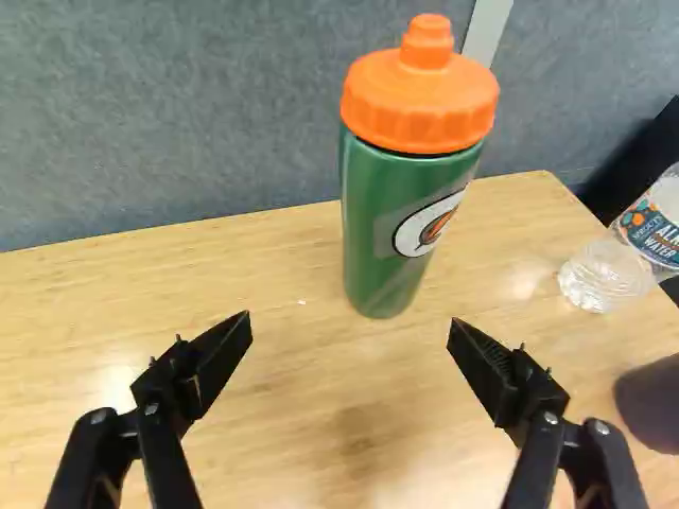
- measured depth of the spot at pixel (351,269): 0.21 m
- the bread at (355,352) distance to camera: not in frame
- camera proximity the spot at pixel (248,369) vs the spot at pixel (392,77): the spot at pixel (392,77)
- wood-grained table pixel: (96,308)
